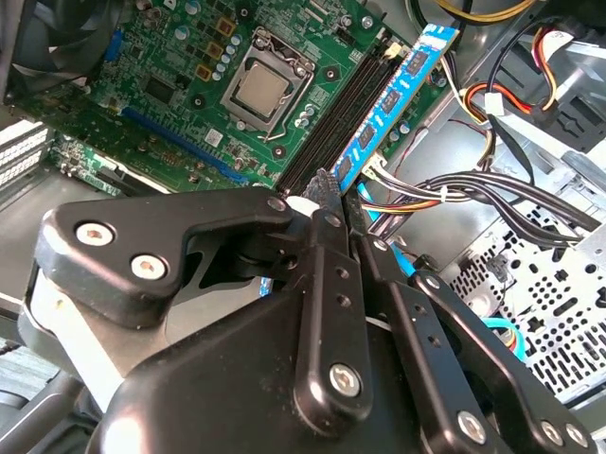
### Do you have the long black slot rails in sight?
yes

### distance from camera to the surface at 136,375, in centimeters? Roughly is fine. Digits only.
6

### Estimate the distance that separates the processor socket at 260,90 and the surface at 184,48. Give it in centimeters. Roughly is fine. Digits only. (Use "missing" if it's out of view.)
6

